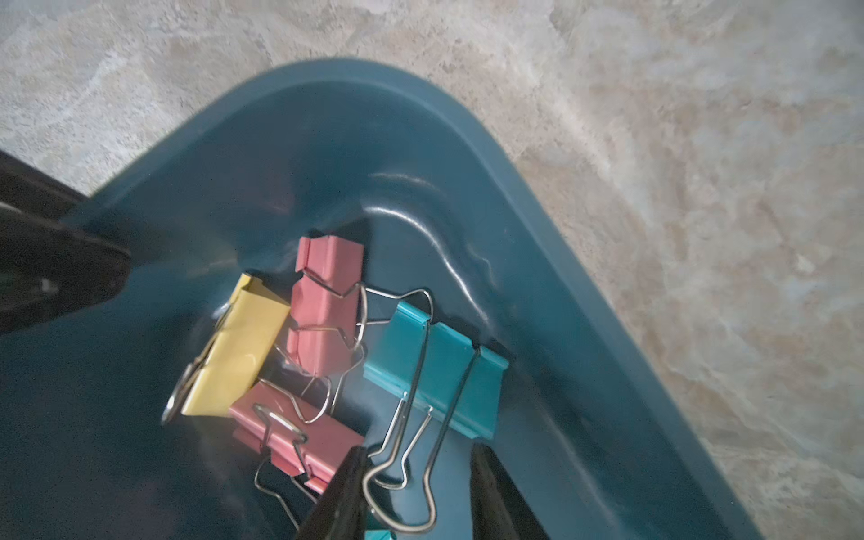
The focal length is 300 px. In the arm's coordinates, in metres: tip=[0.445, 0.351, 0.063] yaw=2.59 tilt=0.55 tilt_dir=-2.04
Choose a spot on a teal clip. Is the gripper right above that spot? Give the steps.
Teal clip: pixel (435, 369)
Going straight down, the gripper lands at: (424, 418)
Offset right in the image: about 0.004 m
Offset up in the image: about 0.021 m
Image right, in the arm's axes = (cos(yaw), sin(yaw)) = (cos(2.59), sin(2.59)) = (-0.852, 0.524)
Image up, in the arm's axes = (-sin(yaw), cos(yaw)) = (-0.524, -0.852)
Move = offset right * image right + offset up * image up = 0.004 * (-0.852, 0.524) + 0.021 * (-0.524, -0.852) = (-0.014, -0.016) m
Target = tip + move = (0.445, 0.351) + (-0.014, -0.016) = (0.431, 0.335) m
Distance to move = sqrt((-0.014)^2 + (-0.016)^2) = 0.021 m
Lined up (within 0.02 m)? 0.021 >= 0.02, so no
